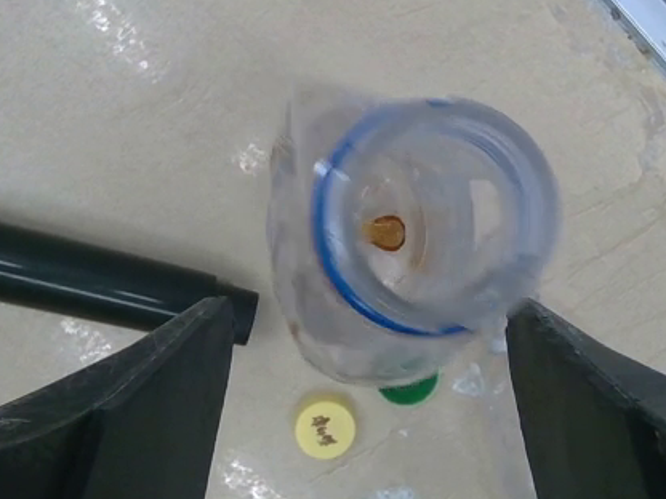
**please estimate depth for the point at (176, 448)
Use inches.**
4.3

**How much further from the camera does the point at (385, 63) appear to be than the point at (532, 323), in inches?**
6.6

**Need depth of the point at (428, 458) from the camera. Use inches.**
12.5

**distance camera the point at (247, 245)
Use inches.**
11.8

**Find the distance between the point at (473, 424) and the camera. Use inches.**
12.5

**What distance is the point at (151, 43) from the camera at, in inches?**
11.3

